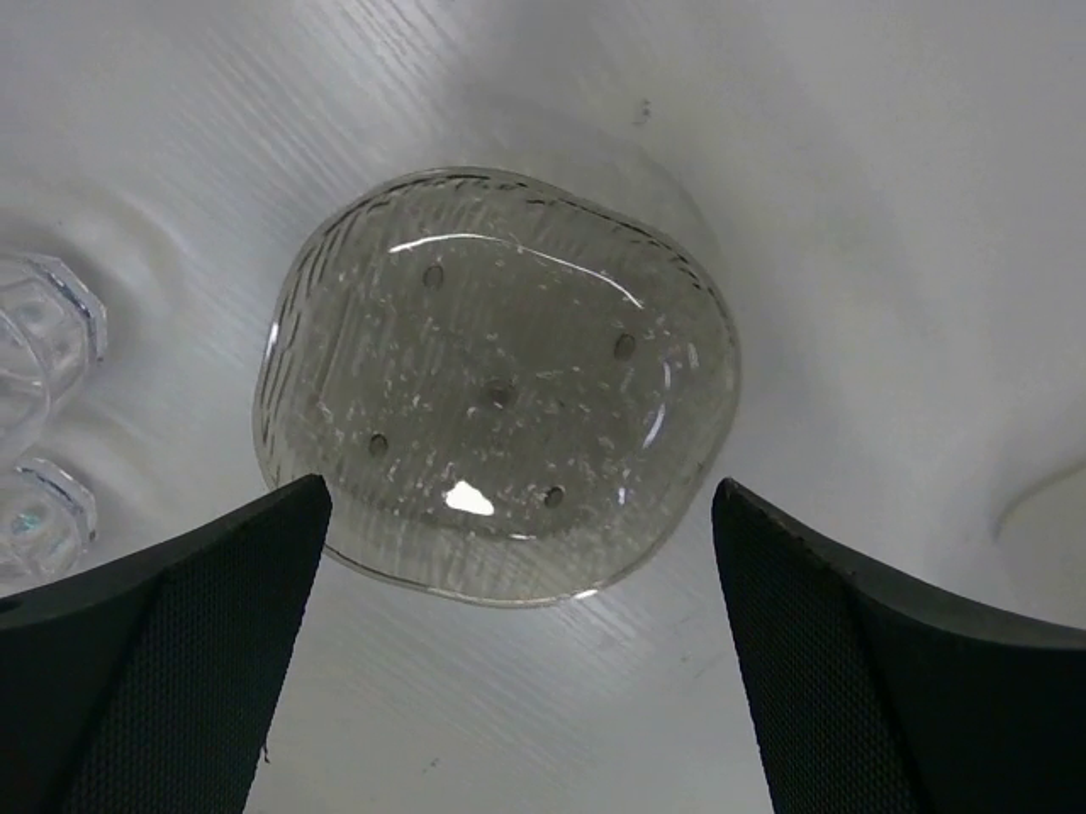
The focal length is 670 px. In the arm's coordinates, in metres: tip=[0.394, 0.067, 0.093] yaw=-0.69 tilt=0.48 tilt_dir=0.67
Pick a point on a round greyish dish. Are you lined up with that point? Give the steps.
Round greyish dish: pixel (499, 365)
Where the gripper would land: (500, 368)
Error right in the image: about 0.001 m
Error up in the image: about 0.001 m
Image right, in the arm's axes = (cos(yaw), sin(yaw)) = (cos(-0.69), sin(-0.69)) = (0.771, -0.637)
Image up, in the arm's axes = (-sin(yaw), cos(yaw)) = (0.637, 0.771)
Move = error right * image right + error up * image up = 0.001 * (0.771, -0.637) + 0.001 * (0.637, 0.771) = (0.001, 0.000) m
Target = tip + move = (0.394, 0.067) + (0.001, 0.000) = (0.395, 0.067) m
Length of the move = sqrt(0.001^2 + 0.000^2) = 0.001 m
Lined up (within 0.02 m)? 0.001 < 0.02, so yes
